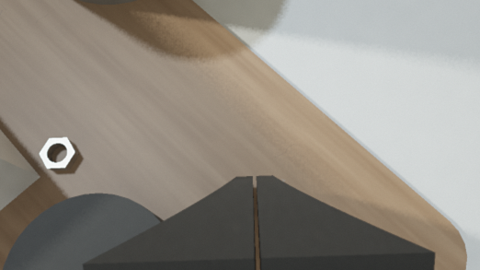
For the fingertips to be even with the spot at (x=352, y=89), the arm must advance 1 inch.
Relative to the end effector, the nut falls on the left.
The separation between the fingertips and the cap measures 2 inches.
